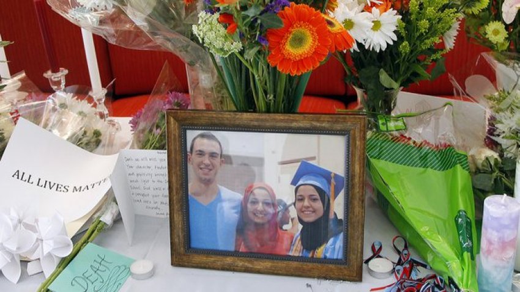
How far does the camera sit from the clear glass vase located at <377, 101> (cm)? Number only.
143.2

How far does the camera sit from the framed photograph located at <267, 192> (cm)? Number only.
128.5

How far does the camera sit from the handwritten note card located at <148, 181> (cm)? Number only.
142.4

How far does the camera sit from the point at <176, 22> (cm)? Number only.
139.3

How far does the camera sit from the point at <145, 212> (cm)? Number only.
146.0

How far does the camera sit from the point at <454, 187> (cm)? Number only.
131.2

